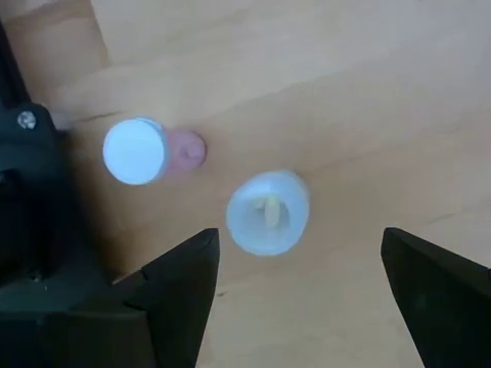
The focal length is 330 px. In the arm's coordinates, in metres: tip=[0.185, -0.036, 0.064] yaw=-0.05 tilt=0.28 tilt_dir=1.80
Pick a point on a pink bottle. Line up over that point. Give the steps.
Pink bottle: pixel (149, 152)
Where the gripper would land: (297, 228)
Error right in the image: about -0.061 m
Error up in the image: about 0.031 m
Image right, in the arm's axes = (cos(yaw), sin(yaw)) = (cos(-0.05), sin(-0.05)) = (0.999, -0.050)
Image up, in the arm's axes = (-sin(yaw), cos(yaw)) = (0.050, 0.999)
Move = error right * image right + error up * image up = -0.061 * (0.999, -0.050) + 0.031 * (0.050, 0.999) = (-0.059, 0.034) m
Goal = tip + move = (0.185, -0.036) + (-0.059, 0.034) = (0.126, -0.002) m
Length of the move = sqrt((-0.059)^2 + 0.034^2) = 0.068 m
Already lined up (within 0.02 m)? 0.068 >= 0.02, so no
